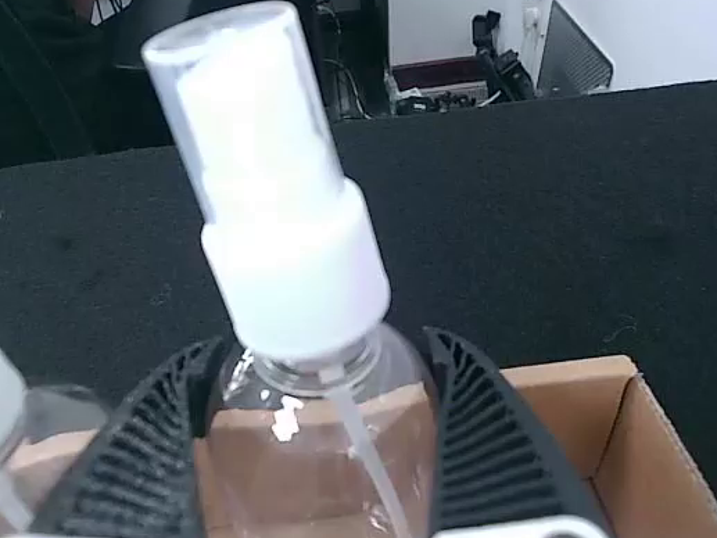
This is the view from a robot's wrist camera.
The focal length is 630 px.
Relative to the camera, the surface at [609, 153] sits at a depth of twenty-seven centimetres.
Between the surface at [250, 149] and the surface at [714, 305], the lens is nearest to the surface at [250, 149].
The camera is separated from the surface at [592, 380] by sixteen centimetres.
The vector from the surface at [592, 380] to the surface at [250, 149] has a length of eleven centimetres.
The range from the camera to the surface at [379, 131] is thirty centimetres.
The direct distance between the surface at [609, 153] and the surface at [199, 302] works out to eighteen centimetres.
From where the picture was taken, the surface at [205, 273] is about twenty-five centimetres away.
